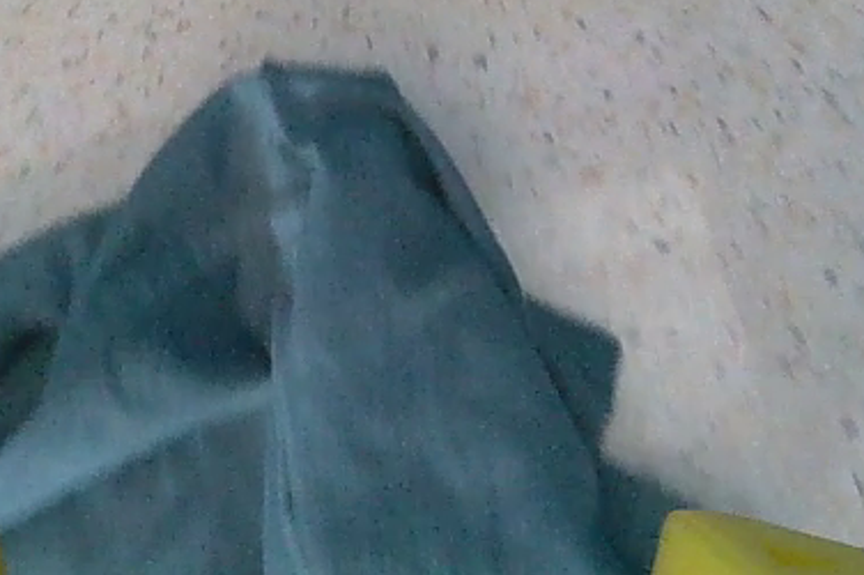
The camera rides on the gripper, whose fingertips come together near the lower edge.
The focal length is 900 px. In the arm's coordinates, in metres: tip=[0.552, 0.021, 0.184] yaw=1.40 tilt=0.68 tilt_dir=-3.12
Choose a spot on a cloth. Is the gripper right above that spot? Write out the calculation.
Cloth: at (410, 514)
Where the gripper would land: (411, 476)
Error right in the picture ~ 0.000 m
Error up in the picture ~ -0.009 m
Picture right, in the arm's axes = (cos(yaw), sin(yaw)) = (cos(1.40), sin(1.40)) = (0.170, 0.985)
Picture up, in the arm's axes = (-sin(yaw), cos(yaw)) = (-0.985, 0.170)
Move = error right * picture right + error up * picture up = 0.000 * (0.170, 0.985) + (-0.009) * (-0.985, 0.170) = (0.009, -0.002) m
Goal = tip + move = (0.552, 0.021) + (0.009, -0.002) = (0.561, 0.019) m
Length of the move = sqrt(0.009**2 + (-0.002)**2) = 0.009 m
Lined up (within 0.02 m)? 0.009 < 0.02, so yes
